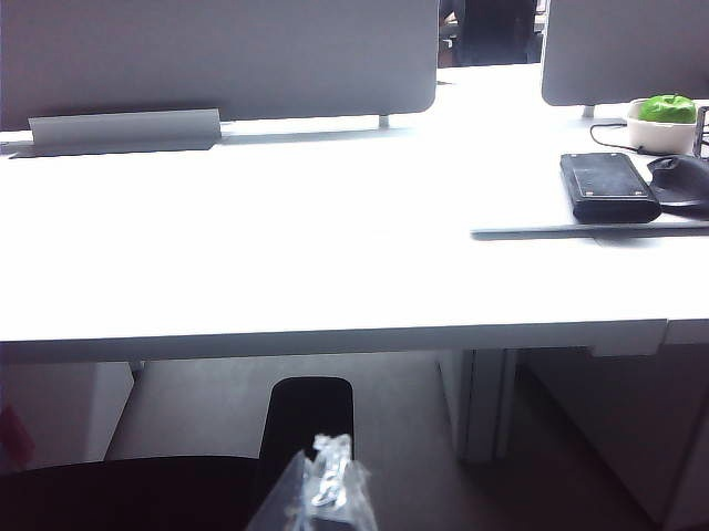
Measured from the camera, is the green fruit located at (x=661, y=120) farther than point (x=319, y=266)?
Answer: yes
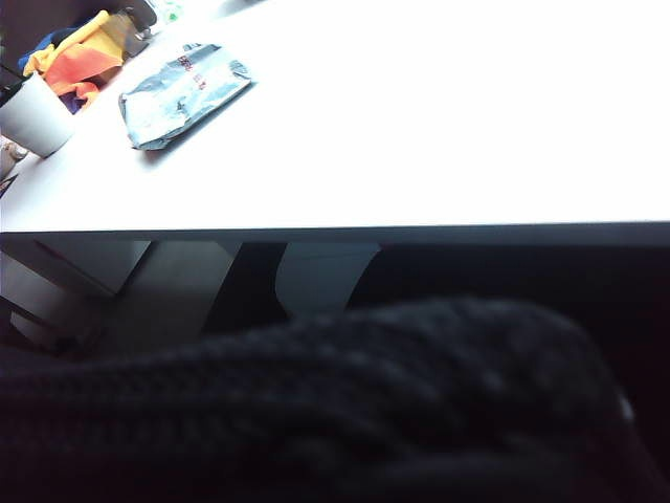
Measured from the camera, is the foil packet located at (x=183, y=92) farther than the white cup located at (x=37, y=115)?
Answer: no
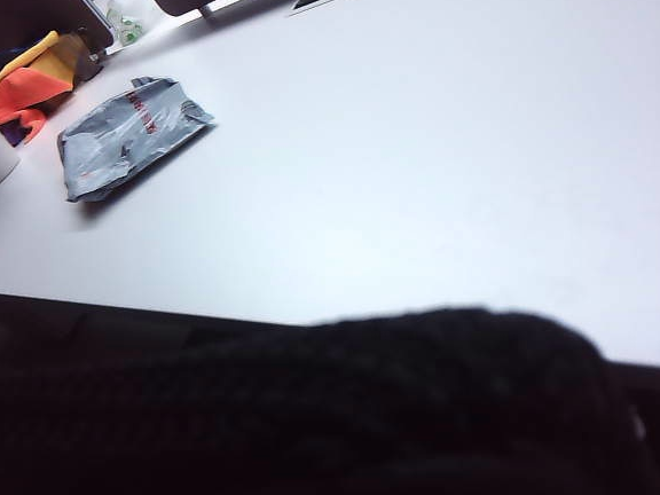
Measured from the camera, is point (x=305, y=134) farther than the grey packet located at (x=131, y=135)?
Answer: no
